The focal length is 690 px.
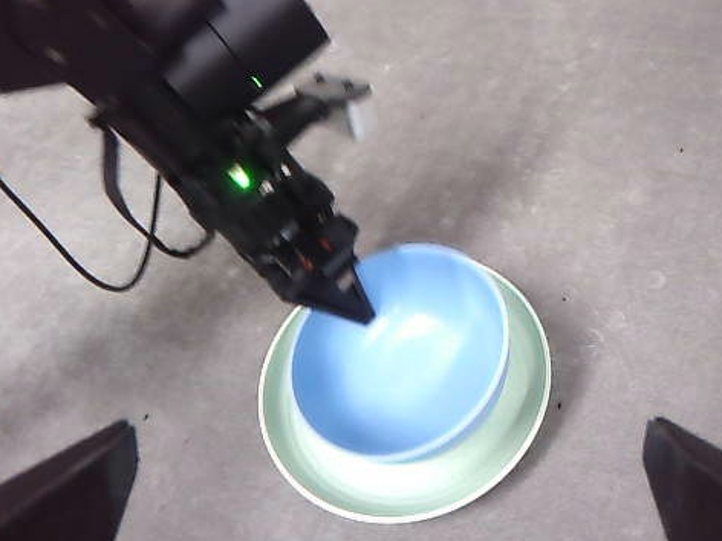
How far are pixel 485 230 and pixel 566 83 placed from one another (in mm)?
176

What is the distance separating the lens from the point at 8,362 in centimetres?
58.8

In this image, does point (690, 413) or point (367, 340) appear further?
point (367, 340)

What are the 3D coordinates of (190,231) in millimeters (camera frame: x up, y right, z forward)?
(35, -152, 624)

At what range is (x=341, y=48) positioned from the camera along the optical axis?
730 millimetres

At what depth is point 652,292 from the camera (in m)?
0.47

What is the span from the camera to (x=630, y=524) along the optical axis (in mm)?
390

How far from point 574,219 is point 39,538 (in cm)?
48.2

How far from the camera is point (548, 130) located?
58.6cm

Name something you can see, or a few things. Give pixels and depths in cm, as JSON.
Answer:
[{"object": "bowl", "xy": [400, 346], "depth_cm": 47.1}, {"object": "plate", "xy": [523, 416], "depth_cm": 43.7}]

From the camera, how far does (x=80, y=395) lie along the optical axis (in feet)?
1.80

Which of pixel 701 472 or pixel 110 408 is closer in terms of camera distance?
pixel 701 472

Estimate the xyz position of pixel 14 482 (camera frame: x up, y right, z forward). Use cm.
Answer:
(-3.0, -4.9, 10.0)

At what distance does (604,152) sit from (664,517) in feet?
1.60

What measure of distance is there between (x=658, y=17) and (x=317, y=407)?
48.2 centimetres

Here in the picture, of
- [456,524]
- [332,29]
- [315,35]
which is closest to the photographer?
[315,35]

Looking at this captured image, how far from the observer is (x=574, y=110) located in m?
0.59

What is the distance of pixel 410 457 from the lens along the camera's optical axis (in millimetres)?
396
